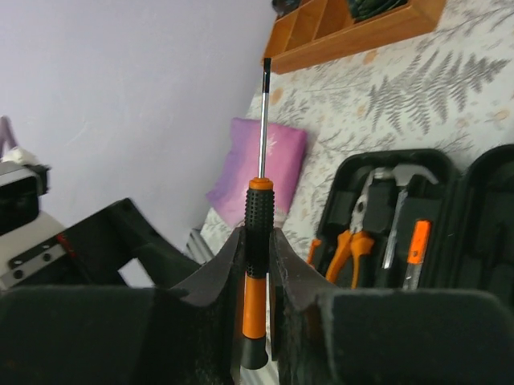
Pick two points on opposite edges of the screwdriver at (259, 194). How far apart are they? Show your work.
Real size ≈ 14.6 cm
Endpoints: (253, 369), (265, 58)
Size in pixels = √((265 - 253)² + (369 - 58)²) = 311 px
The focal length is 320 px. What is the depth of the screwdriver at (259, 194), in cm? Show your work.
Depth = focal length · real size / size in pixels = 320 · 14.6 / 311 = 15.0 cm
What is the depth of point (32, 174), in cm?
21.0
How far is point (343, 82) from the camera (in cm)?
46.8
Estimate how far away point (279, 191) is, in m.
0.484
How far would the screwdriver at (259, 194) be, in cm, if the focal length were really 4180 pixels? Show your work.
Depth = focal length · real size / size in pixels = 4180 · 14.6 / 311 = 196.2 cm
